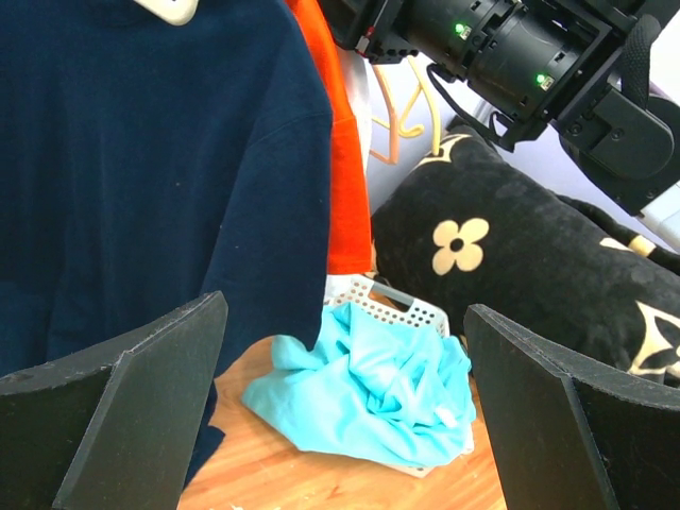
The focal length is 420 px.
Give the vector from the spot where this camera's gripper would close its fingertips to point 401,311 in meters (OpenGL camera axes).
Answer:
(0.100, -0.078, -0.607)

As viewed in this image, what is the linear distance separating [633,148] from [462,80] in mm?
110

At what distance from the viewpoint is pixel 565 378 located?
82 mm

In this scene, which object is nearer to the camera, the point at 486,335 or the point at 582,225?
the point at 486,335

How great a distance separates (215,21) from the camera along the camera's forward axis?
0.849 feet

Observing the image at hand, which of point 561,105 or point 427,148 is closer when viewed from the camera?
point 561,105

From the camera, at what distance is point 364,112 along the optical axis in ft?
1.031

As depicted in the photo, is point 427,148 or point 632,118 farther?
point 427,148

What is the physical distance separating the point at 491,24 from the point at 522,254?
470mm

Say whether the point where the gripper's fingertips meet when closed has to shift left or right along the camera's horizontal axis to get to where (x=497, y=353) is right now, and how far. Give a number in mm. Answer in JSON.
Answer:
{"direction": "right", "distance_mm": 44}

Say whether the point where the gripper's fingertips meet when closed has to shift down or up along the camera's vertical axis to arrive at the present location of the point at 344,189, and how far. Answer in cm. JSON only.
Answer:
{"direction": "up", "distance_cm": 7.3}

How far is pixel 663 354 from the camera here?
547mm

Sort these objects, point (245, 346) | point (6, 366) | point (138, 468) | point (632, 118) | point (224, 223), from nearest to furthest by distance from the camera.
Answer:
point (138, 468)
point (632, 118)
point (224, 223)
point (245, 346)
point (6, 366)

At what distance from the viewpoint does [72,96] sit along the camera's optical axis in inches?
14.03

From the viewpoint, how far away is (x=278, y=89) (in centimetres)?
25.9

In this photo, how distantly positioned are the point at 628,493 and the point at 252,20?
11.01 inches

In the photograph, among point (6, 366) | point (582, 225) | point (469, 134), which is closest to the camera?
point (6, 366)

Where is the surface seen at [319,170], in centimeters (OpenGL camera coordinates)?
(-1.9, 6.1, -28.7)

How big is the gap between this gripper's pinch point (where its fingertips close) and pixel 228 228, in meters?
0.174

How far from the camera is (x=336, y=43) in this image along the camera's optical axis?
0.942 ft

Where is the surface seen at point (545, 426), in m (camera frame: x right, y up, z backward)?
(0.043, -0.037, -0.090)

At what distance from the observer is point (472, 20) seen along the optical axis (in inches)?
9.67

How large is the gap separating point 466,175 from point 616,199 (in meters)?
0.525

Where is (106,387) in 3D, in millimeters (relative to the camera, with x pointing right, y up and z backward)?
(-45, -24, -77)

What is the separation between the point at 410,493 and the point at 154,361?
1.755 feet

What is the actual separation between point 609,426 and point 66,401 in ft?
0.293

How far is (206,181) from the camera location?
311 mm
